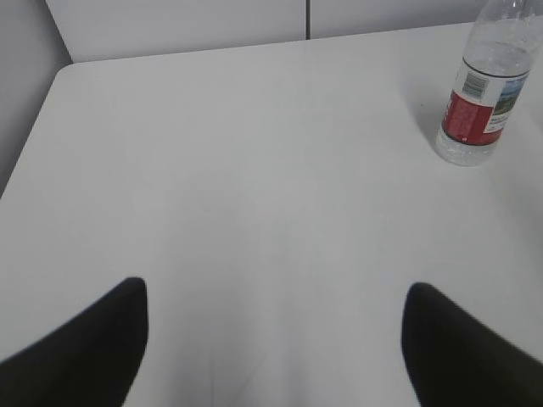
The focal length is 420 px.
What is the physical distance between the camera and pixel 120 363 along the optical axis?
0.101 metres

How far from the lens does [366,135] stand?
528 mm

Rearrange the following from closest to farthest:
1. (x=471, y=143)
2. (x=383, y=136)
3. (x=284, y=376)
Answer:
(x=284, y=376) → (x=471, y=143) → (x=383, y=136)

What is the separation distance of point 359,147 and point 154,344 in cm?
31.9

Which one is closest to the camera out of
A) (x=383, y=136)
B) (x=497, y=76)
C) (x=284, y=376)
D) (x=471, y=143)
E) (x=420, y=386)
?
(x=420, y=386)

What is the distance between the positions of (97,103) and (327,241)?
0.405 m

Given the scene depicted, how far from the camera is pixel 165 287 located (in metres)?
0.394

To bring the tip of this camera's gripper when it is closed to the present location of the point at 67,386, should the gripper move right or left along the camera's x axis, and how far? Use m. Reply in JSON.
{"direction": "left", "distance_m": 0.039}

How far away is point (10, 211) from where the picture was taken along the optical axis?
474mm

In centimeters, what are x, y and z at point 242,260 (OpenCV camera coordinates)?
(-2.9, 7.0, 41.0)

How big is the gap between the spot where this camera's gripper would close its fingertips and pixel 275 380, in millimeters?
242

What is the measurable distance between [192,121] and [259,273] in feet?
0.854

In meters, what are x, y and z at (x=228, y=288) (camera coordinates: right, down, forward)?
(-0.040, 0.093, 0.390)

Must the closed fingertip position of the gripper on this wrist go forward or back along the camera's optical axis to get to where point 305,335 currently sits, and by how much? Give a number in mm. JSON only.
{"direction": "forward", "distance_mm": 234}

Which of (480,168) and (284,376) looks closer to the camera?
(284,376)

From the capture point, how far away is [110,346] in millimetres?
95

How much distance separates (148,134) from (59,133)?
0.123 metres

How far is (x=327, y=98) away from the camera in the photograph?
58.7 cm

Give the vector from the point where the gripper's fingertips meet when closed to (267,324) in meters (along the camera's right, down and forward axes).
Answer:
(-0.006, 0.085, 0.243)

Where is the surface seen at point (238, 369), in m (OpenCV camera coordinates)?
(-0.026, 0.145, 0.339)

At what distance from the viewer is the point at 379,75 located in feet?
2.029

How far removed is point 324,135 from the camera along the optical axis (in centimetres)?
53.3

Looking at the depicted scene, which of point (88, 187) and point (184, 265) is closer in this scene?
point (184, 265)

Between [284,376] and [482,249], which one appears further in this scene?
[482,249]

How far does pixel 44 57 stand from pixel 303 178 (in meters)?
0.473

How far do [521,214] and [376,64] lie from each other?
1.034 ft

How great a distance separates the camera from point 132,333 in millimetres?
107
